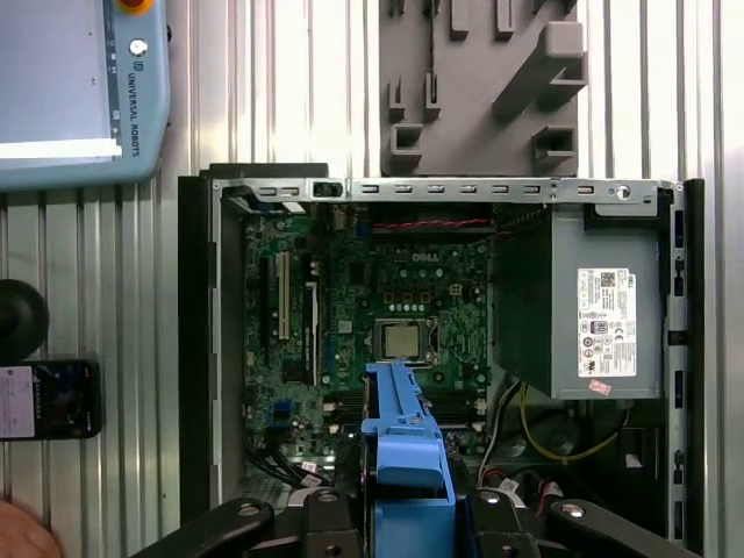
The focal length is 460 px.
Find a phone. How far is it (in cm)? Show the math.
Location: (50, 398)
Edges: (49, 361), (51, 439)
Size in pixels = √((51 − 49)² + (439 − 361)²) = 78 px
True size ≈ 7.9 cm
Depth = focal length × true size / size in pixels = 460 × 7.9 / 78 = 46.6 cm
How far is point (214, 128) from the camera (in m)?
0.47
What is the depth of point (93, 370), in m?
0.46
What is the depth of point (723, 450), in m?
0.49
